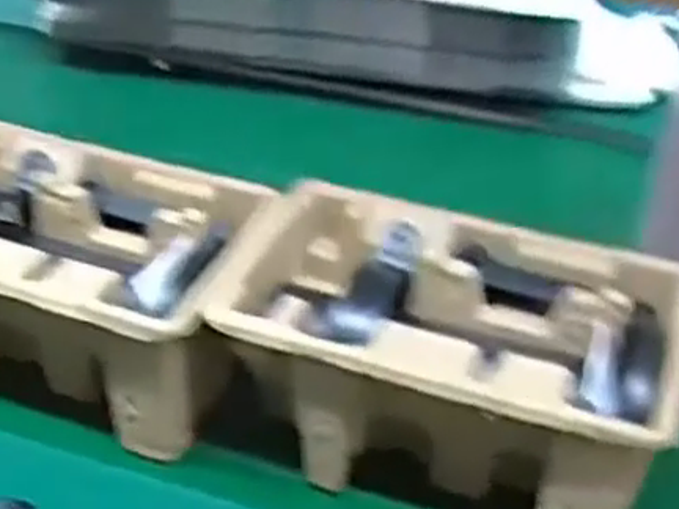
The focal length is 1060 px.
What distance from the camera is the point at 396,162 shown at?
4.195 feet

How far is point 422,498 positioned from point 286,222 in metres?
0.178

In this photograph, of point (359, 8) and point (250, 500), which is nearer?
point (250, 500)

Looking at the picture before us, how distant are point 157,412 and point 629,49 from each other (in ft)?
2.272

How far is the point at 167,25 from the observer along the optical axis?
1.011 metres

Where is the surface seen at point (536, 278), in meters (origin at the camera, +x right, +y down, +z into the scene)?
(0.108, 0.013, 0.584)

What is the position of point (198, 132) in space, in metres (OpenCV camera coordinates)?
(-0.179, -0.155, 1.343)

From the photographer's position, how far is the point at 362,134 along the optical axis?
4.243ft

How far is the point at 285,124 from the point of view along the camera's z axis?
132.3 centimetres

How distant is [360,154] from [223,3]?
34.7 centimetres

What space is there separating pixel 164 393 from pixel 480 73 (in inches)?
19.68

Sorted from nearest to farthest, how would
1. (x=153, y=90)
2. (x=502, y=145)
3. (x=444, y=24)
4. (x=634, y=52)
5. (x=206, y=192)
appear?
1. (x=206, y=192)
2. (x=444, y=24)
3. (x=634, y=52)
4. (x=502, y=145)
5. (x=153, y=90)

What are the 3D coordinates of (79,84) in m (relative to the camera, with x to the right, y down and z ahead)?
(-0.325, -0.213, 1.314)

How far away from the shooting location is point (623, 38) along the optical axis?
1084 mm

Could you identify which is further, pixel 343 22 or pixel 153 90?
pixel 153 90

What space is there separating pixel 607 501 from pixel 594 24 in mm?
679

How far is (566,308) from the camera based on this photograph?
56.3 cm

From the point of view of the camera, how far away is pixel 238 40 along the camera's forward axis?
39.79 inches

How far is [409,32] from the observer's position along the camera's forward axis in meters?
0.955

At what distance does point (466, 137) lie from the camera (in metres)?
1.236

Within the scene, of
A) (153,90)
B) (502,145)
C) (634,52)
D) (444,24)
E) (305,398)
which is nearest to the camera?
(305,398)

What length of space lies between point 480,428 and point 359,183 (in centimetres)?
77.2
